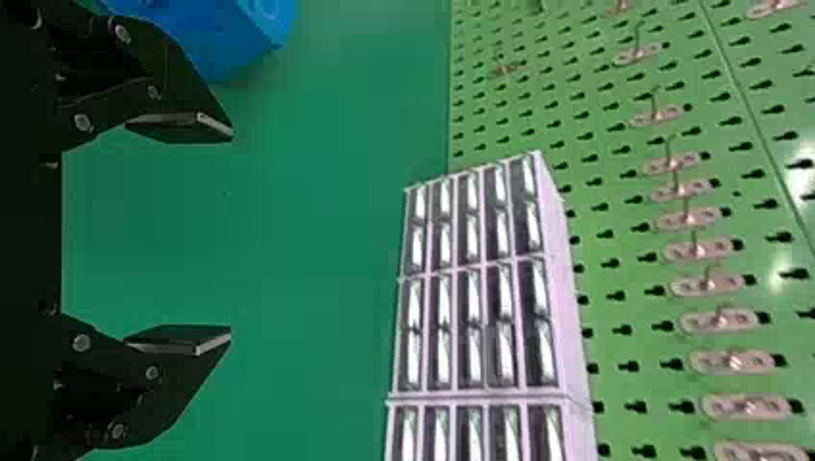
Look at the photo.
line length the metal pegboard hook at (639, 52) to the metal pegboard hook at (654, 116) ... 15 centimetres
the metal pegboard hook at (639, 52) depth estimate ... 75 centimetres
